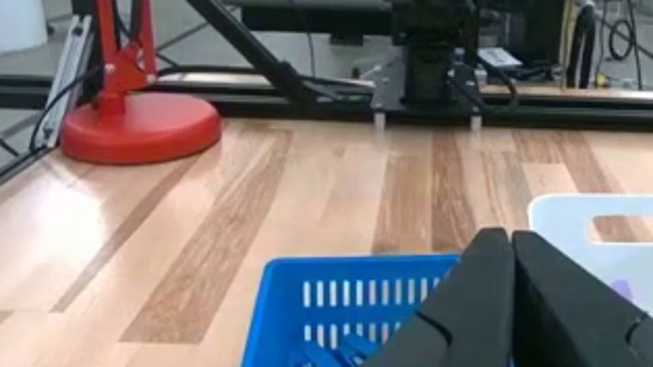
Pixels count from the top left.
The surface at (233, 355) is how far from the camera? (in inches) No need to be exact. Answer in JSON. -> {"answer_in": 15}
Looking at this photo, is the surface at (264, 341) or the surface at (239, 283) farther from where the picture was taken? Answer in JSON. -> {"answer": "surface at (239, 283)"}
Along the viewing direction, how far away is the surface at (295, 276)? (in inches) No need to be exact. Answer in JSON. -> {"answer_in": 15}
Is the surface at (21, 48) or the surface at (276, 7) the nearer one? Answer in JSON. -> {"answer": "surface at (276, 7)"}
How far is the surface at (415, 15) from me, looking through this camera? (in inches) No need to be exact. Answer in JSON. -> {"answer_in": 28}
I want to know how far the surface at (264, 341) is from the surface at (239, 283). (in inches) No need to be exact. Answer in JSON. -> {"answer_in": 6}
